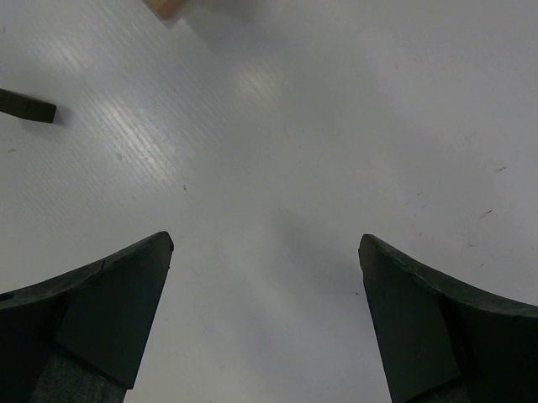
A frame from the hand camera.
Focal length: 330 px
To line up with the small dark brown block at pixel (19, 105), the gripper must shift left.
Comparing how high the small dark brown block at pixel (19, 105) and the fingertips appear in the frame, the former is higher.
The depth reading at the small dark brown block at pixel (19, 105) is 8.8 inches.
